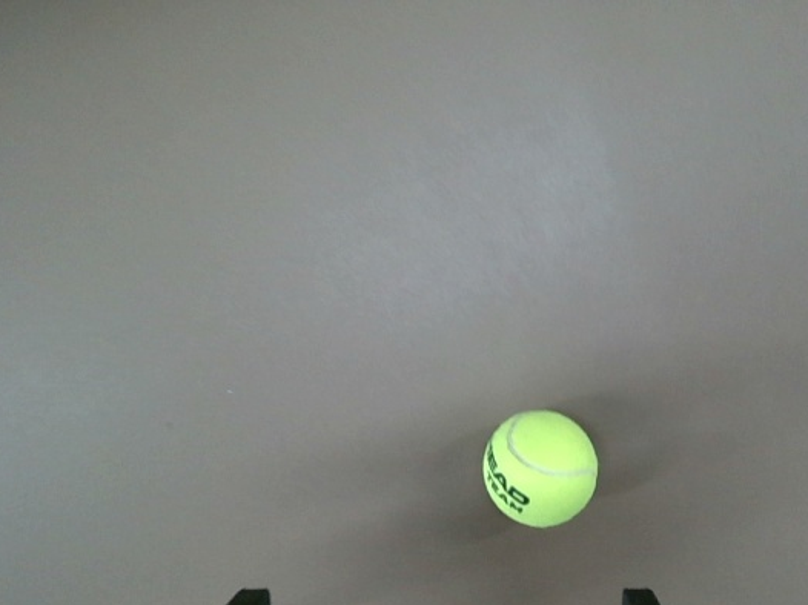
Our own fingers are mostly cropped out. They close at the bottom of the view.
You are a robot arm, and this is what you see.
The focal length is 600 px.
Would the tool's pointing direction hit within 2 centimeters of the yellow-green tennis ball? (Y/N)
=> N
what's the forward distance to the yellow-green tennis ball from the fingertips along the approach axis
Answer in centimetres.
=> 15.6 centimeters
